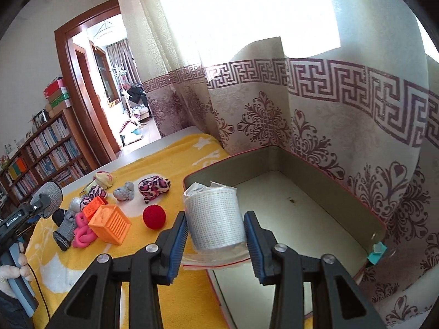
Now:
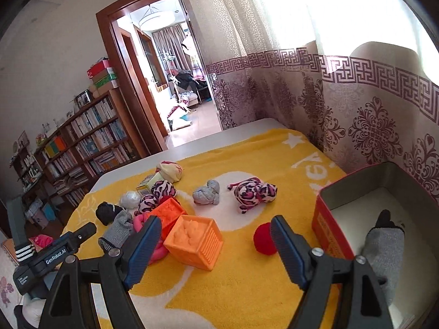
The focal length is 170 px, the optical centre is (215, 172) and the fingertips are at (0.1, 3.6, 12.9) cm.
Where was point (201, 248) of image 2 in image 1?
[107, 224]
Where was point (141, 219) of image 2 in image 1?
[81, 216]
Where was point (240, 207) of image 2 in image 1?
[144, 199]
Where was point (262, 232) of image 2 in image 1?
[148, 212]
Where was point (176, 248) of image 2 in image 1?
[93, 226]
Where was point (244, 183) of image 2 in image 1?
[145, 179]
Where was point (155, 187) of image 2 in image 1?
[90, 191]
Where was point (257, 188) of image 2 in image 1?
[151, 182]
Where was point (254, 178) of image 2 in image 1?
[156, 175]
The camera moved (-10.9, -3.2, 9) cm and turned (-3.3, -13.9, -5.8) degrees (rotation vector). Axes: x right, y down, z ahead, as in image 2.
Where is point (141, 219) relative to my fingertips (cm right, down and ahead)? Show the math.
Match in image 1: (81, 216)
Lens distortion: too large to triangulate
Estimated depth ≈ 28.0 cm
Right of the camera ≈ -13.6 cm
Down from the camera ≈ 8.5 cm
Offset = (right, down, depth) − fingertips = (-13.6, 8.5, 28.0) − (0.1, 3.6, 12.9) = (-13.7, 4.9, 15.1) cm
Would closing now pinch that exact spot? no
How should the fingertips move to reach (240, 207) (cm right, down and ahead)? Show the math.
Match in image 1: (144, 199)
Lens distortion: too large to triangulate
Estimated depth ≈ 26.4 cm
Right of the camera ≈ 4.0 cm
Down from the camera ≈ 5.6 cm
Offset = (right, down, depth) − fingertips = (4.0, 5.6, 26.4) − (0.1, 3.6, 12.9) = (3.9, 2.0, 13.5) cm
Would closing now pinch that exact spot? no
